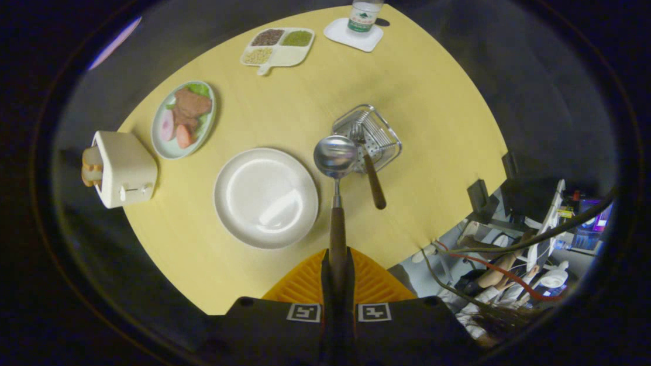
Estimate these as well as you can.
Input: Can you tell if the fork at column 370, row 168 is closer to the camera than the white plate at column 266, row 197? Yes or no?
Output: yes
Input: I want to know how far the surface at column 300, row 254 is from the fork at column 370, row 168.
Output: Looks like 9.9 inches.
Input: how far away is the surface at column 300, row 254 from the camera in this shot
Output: Roughly 14.6 inches from the viewpoint.
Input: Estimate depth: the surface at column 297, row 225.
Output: About 14.0 inches.
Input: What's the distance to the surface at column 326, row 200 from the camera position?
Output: Approximately 14.4 inches.
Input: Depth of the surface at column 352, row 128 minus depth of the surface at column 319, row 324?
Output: 11.6 inches behind.
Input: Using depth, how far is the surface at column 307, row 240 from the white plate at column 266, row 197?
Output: I get 5.0 inches.
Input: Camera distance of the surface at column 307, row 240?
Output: Roughly 14.6 inches from the viewpoint.
